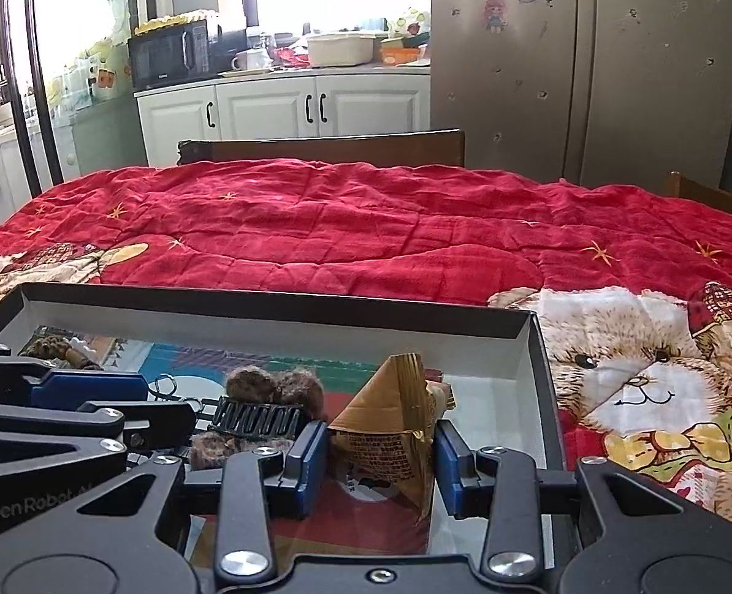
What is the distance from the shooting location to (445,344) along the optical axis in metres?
0.211

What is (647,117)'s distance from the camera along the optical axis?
1.032 metres

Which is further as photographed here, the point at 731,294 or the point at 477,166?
the point at 477,166

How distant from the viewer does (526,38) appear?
40.54 inches

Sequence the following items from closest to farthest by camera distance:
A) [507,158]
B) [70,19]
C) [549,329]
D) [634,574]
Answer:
[634,574] → [549,329] → [507,158] → [70,19]

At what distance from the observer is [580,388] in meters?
0.207

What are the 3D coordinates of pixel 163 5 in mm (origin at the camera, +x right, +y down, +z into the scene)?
(-1050, -1521, 1838)

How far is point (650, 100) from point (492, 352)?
122.5 cm

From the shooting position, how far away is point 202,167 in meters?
0.524

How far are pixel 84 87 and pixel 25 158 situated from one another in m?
0.491

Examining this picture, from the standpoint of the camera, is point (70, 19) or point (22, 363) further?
point (70, 19)

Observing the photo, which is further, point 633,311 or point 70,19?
point 70,19

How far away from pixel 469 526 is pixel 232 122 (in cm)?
190.1

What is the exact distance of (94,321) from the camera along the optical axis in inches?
9.63

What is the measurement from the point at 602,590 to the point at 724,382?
23.4 centimetres

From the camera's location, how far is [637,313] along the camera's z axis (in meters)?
0.248

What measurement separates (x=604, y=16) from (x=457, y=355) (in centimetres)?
121.5

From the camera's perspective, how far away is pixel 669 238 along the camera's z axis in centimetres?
34.5

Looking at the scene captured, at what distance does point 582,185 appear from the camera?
1188 mm

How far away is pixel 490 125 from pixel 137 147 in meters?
1.739

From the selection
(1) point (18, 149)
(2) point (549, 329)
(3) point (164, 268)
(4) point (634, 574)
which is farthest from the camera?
(1) point (18, 149)

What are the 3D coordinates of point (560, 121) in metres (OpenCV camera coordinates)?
(0.534, -0.495, 1.123)

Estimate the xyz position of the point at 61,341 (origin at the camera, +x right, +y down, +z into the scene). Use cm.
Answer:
(-17.1, 2.2, 21.4)
